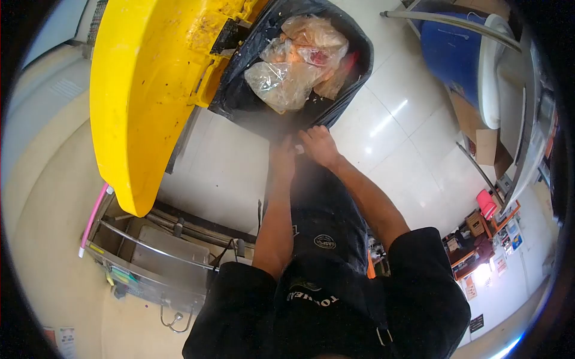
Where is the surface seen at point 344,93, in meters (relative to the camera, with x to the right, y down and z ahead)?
(0.160, -0.221, 0.428)

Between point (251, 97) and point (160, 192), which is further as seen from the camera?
point (160, 192)

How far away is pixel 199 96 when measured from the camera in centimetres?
41.1

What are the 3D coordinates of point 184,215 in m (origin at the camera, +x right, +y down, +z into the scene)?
(-0.908, 0.341, 1.511)

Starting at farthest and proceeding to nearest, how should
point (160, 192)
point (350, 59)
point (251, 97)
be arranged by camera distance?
1. point (160, 192)
2. point (251, 97)
3. point (350, 59)

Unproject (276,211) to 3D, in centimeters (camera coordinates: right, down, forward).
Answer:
(-1.7, 7.6, 41.9)

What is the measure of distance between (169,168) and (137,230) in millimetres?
525

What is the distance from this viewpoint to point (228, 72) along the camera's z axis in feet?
1.21

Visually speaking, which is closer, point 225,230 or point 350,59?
point 350,59

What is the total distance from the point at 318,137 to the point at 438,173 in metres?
1.78

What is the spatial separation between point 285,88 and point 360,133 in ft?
2.47

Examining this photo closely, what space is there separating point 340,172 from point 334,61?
0.32 metres

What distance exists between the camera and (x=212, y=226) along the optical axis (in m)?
1.59

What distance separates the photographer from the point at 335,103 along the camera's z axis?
444 millimetres

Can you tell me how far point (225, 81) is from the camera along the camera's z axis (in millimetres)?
395

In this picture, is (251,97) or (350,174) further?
(251,97)

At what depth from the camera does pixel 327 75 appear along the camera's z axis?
0.47 meters

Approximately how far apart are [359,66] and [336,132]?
723 mm

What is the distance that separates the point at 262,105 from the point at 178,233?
3.454ft

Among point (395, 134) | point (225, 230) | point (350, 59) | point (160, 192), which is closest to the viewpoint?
point (350, 59)

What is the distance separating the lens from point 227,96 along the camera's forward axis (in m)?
0.45

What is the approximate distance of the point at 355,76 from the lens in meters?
0.40

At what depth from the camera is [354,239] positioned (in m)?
0.44
